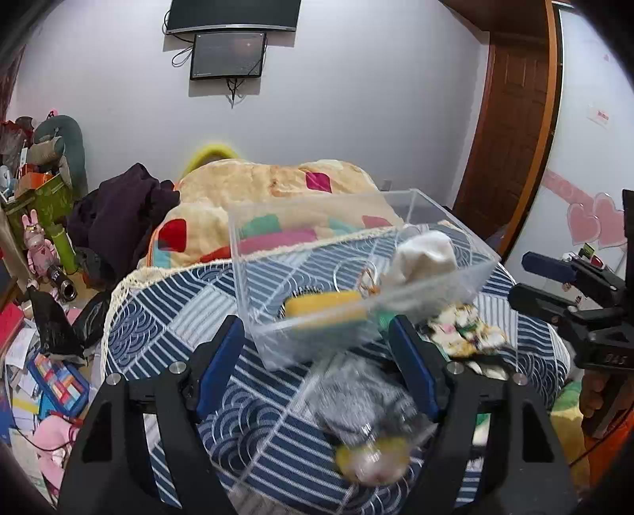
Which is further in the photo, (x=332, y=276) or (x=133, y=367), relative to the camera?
(x=332, y=276)

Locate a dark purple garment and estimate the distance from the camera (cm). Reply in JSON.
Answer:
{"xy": [119, 206], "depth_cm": 44.7}

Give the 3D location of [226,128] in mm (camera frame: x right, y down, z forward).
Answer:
(-535, -758, 1228)

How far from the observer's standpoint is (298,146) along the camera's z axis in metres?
1.46

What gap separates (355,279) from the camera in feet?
0.92

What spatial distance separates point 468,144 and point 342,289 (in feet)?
7.91

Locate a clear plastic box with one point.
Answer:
[254,254]

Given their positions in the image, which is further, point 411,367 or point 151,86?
point 151,86

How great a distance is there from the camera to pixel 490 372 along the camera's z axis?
16.1 cm

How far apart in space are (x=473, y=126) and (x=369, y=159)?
122.2cm

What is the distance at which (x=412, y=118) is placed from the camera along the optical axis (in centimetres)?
156.8

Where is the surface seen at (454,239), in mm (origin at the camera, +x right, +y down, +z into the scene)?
(170, -21, 267)

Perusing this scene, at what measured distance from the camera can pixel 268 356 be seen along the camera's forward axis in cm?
17.3

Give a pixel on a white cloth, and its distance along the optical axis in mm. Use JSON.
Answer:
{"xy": [426, 254], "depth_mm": 194}

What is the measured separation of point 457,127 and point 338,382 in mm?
2393

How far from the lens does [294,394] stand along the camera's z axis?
17.6 cm

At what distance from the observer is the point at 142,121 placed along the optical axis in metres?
0.97

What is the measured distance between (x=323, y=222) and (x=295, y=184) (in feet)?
1.45

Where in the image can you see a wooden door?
(511, 131)

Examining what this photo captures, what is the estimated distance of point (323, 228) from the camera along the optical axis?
0.32m

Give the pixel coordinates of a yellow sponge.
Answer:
[325,303]
